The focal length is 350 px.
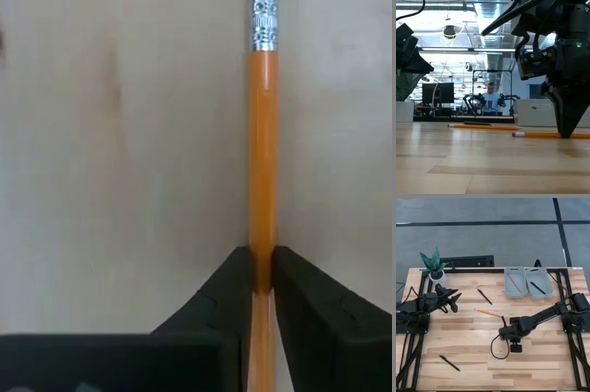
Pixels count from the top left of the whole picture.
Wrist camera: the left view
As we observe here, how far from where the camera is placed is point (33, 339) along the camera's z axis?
0.122 ft

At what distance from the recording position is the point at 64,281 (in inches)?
4.44

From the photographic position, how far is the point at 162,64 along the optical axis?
9.7 cm

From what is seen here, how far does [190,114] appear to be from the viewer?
0.099m

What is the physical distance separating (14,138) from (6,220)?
0.081 feet

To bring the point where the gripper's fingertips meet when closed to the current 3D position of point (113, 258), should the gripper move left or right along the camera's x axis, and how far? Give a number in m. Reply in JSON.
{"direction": "left", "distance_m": 0.045}

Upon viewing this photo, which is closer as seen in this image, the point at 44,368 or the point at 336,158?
the point at 44,368

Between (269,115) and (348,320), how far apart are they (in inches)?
2.26

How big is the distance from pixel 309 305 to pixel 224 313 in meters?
0.018

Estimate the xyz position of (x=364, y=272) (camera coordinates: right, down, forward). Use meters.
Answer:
(0.051, 0.023, 0.102)

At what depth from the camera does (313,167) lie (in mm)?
98

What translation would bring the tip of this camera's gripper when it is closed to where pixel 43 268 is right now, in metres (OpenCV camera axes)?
(-0.067, 0.003, 0.005)

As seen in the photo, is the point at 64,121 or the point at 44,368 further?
the point at 64,121

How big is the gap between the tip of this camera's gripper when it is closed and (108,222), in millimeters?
48

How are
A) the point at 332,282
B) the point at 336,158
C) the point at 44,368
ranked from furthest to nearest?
the point at 336,158 → the point at 332,282 → the point at 44,368

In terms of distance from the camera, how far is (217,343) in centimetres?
3.7

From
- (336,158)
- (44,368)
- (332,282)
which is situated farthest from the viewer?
(336,158)

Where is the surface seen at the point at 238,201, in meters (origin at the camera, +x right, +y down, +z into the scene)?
(0.013, 0.001, 0.102)

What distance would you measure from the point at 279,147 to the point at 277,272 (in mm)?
35

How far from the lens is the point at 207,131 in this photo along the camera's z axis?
99mm

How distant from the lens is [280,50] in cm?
9.3

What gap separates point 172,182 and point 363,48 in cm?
6.4

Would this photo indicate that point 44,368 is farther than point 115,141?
No

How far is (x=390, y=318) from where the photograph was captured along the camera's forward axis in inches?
2.36

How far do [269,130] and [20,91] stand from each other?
7.0 cm

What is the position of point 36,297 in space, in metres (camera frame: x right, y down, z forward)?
(-0.049, 0.032, 0.115)
